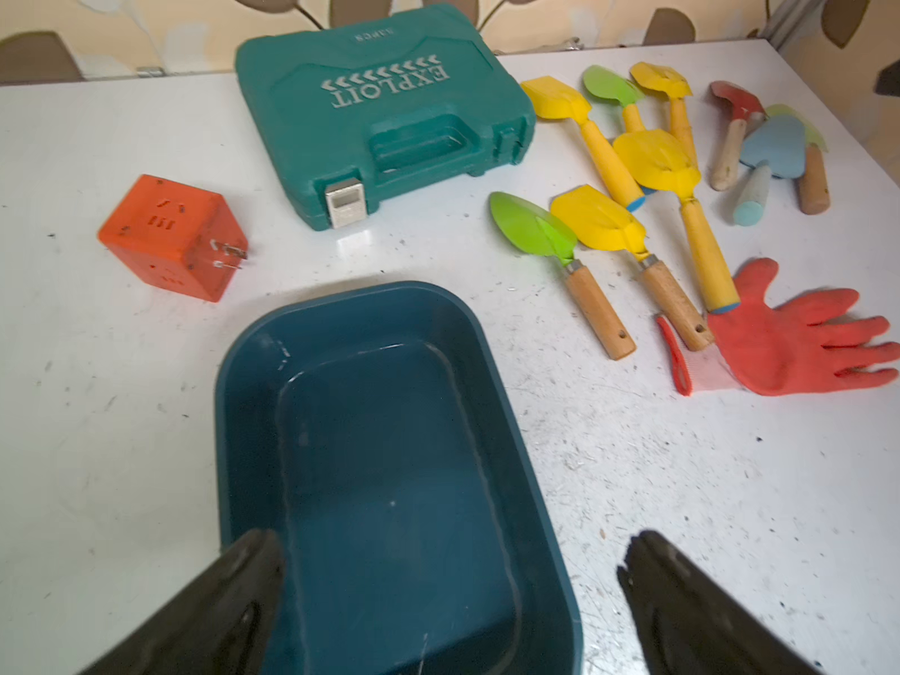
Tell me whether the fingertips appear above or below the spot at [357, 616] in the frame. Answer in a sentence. In the frame, the fingertips are above the spot at [357, 616].
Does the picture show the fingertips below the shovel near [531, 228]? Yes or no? Yes.
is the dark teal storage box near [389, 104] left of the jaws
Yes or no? yes
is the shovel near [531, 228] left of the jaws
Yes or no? no
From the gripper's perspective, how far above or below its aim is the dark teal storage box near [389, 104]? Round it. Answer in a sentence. Shift 11 centimetres up to line up.
